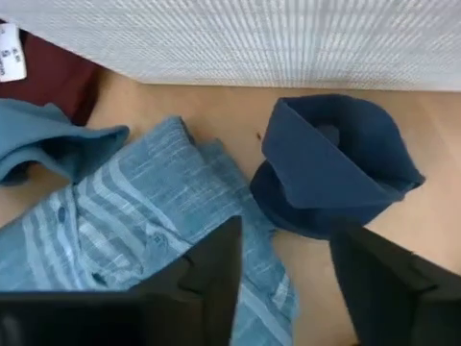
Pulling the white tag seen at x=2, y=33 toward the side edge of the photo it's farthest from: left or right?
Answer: right
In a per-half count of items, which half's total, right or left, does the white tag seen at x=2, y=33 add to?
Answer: left
